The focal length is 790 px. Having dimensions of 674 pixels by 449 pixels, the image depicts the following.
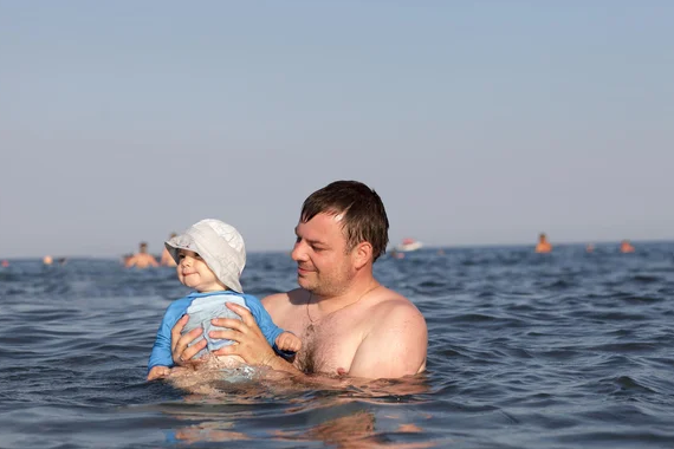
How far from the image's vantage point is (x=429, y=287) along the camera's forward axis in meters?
19.5

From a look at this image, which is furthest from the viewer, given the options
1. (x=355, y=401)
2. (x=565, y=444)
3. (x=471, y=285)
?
(x=471, y=285)

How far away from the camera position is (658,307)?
40.6 ft

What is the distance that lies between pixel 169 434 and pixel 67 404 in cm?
131

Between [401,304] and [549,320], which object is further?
[549,320]

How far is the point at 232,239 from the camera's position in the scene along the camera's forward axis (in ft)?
19.0

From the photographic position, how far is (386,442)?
4180mm

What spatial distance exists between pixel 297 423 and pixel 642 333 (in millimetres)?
6033

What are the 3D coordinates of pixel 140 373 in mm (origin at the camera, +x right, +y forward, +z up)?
(-1717, 6934, -1305)

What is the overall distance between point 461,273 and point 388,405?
24165 mm

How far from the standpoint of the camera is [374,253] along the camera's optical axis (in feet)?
19.7

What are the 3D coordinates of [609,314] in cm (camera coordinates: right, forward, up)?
(392, 1145, -130)

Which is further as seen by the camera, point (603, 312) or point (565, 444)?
point (603, 312)

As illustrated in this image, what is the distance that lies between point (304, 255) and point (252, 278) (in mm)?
22233

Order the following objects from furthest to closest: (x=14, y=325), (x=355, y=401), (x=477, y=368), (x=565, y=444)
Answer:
(x=14, y=325), (x=477, y=368), (x=355, y=401), (x=565, y=444)

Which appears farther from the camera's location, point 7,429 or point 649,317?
point 649,317

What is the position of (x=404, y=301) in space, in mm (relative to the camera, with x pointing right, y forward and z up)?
(505, 5910, -576)

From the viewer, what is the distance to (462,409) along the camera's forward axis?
17.0ft

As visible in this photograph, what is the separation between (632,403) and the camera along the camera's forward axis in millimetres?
5414

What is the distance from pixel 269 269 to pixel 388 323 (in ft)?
106

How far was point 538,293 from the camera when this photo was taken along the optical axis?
53.4 ft

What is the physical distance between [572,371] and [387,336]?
2.18m

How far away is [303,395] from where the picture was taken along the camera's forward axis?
17.5ft
